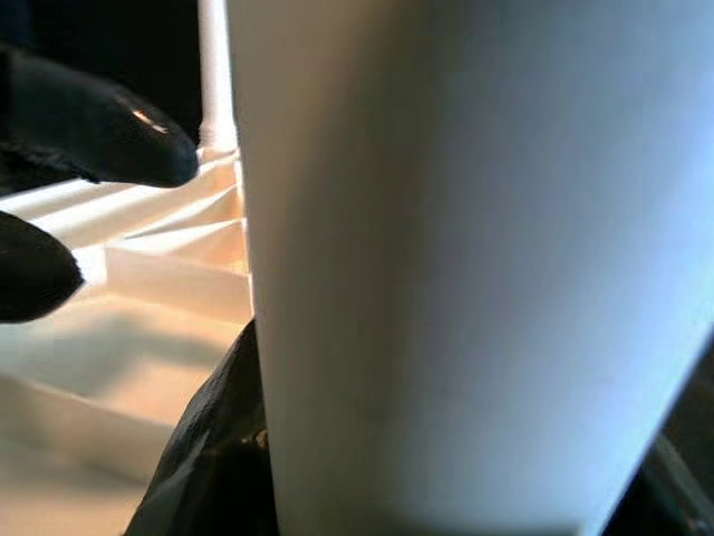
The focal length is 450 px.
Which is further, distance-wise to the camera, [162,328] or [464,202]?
[162,328]

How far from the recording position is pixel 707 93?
0.136 ft

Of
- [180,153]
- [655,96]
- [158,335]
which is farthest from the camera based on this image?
[158,335]

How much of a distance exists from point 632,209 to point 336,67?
0.107 ft

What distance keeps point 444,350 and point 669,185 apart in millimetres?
28

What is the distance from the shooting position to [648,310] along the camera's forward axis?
0.161 feet

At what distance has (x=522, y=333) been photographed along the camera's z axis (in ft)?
0.163

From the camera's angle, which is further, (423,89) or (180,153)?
(180,153)

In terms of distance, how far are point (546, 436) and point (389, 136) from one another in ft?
0.133

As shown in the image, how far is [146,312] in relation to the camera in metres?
0.242

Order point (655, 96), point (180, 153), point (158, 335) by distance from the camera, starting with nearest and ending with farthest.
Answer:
1. point (655, 96)
2. point (180, 153)
3. point (158, 335)

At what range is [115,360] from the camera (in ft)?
0.658

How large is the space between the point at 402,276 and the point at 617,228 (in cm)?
2.2

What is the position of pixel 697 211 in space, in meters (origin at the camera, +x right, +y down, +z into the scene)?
(0.035, -0.005, 0.045)

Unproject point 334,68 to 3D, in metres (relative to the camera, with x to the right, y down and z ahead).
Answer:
(-0.002, -0.018, 0.043)

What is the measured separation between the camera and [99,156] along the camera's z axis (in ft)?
0.382

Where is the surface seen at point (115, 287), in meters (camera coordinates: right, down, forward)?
(-0.137, 0.015, 0.257)

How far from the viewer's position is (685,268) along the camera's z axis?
0.048 metres

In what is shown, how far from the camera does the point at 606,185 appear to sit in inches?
1.73

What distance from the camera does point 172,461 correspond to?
6.1 cm

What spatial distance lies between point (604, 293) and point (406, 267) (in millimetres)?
21

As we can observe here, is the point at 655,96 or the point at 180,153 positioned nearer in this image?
the point at 655,96
